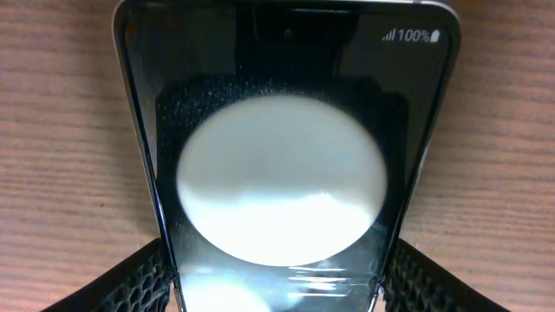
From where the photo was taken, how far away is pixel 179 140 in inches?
2.68

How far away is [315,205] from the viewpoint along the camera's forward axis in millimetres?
75

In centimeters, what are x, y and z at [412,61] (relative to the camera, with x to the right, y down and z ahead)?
(2.9, -2.1, 6.0)

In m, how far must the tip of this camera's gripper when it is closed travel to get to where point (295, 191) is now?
0.03

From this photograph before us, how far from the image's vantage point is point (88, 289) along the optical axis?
61 mm

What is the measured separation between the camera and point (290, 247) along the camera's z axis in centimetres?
8.3

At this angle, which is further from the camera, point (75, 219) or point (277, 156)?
point (75, 219)

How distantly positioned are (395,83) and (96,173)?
0.09 m

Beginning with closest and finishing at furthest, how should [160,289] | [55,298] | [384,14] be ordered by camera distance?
[384,14] < [160,289] < [55,298]

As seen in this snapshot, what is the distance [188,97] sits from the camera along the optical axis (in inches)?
2.51

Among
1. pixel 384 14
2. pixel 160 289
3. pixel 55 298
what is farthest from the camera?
pixel 55 298

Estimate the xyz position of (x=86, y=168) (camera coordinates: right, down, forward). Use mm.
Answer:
(-58, 4, 83)

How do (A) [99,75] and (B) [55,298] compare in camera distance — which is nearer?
(A) [99,75]

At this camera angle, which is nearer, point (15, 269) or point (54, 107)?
point (54, 107)

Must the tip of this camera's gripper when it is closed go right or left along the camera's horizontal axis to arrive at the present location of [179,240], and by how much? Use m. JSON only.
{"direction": "left", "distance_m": 0.029}

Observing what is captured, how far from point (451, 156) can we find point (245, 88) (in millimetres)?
60

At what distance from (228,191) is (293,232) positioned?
0.87 inches

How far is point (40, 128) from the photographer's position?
0.08 m

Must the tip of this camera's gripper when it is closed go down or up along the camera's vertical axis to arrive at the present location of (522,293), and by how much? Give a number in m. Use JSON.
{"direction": "down", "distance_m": 0.020}

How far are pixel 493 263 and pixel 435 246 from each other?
25 mm

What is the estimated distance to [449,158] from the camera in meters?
0.08

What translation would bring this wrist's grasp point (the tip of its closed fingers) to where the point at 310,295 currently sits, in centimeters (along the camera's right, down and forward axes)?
(1.2, 1.4, 0.0)

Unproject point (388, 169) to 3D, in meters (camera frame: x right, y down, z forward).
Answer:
(0.028, 0.003, 0.072)

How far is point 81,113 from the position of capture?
0.07 meters

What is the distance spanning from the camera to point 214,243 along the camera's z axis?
3.26 inches

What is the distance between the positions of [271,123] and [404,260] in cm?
5.7

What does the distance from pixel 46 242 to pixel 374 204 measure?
112 millimetres
